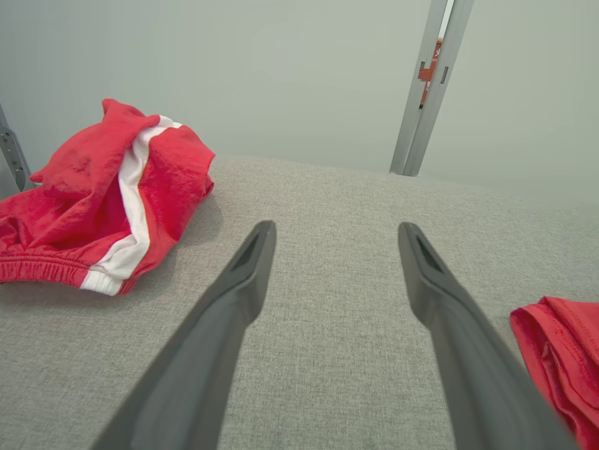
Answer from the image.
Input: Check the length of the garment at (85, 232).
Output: It's about 16.0 cm long.
